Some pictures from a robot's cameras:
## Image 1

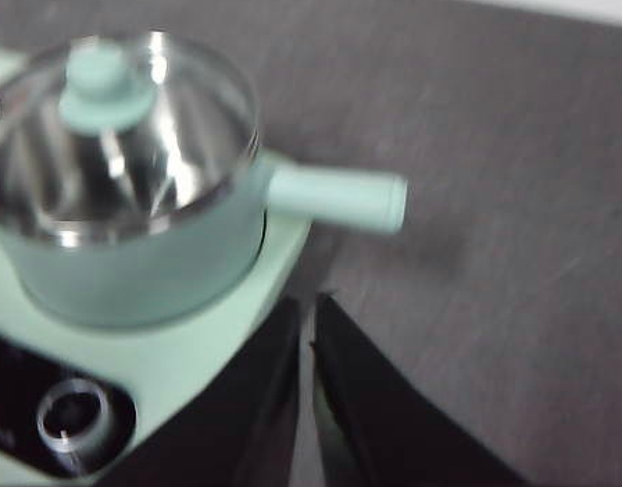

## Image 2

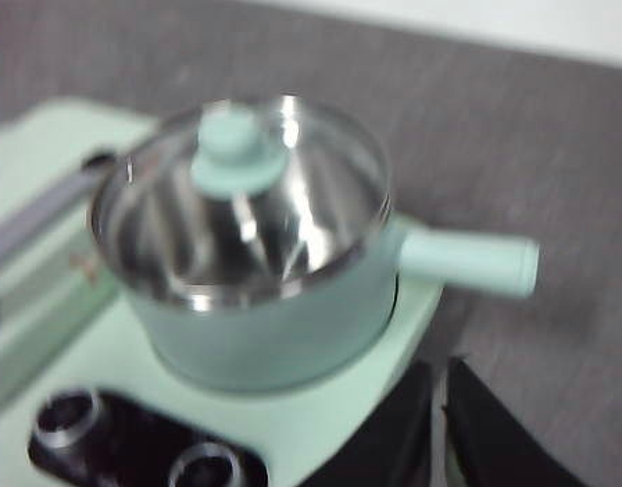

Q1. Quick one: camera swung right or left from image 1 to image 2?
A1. left

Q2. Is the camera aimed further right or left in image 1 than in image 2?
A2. right

